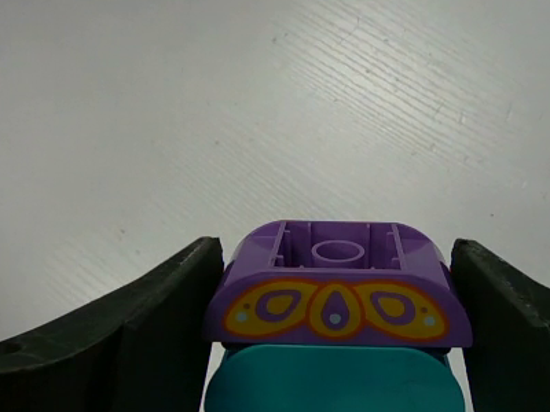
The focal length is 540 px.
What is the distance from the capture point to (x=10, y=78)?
0.354 m

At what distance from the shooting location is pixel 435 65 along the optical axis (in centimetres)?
28.4

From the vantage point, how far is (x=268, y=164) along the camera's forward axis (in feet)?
0.985

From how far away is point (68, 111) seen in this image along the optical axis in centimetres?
33.9

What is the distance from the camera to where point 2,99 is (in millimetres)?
353

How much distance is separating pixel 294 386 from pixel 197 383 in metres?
0.026

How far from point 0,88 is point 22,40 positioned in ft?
0.110

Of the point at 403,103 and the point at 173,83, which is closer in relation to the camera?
the point at 403,103

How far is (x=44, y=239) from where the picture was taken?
330 millimetres

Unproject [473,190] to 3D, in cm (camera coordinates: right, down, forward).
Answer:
(10.2, -0.8, 26.9)

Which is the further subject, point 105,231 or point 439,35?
point 105,231

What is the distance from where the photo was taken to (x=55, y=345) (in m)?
0.082

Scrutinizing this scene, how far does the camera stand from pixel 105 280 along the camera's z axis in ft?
1.035

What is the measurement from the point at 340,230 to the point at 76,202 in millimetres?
225

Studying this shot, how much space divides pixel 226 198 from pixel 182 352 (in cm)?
19.0

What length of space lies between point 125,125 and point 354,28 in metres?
0.145

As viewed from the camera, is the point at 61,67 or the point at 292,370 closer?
the point at 292,370

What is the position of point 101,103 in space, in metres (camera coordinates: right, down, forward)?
(-0.103, -0.062, 0.334)

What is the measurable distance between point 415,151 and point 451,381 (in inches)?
7.28

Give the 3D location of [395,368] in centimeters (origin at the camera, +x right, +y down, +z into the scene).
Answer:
(2.5, 3.4, 11.2)

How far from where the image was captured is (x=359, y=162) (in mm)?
287

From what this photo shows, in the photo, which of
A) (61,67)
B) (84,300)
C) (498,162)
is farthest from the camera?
(61,67)

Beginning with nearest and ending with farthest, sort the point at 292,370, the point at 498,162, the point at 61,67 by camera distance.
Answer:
the point at 292,370 → the point at 498,162 → the point at 61,67
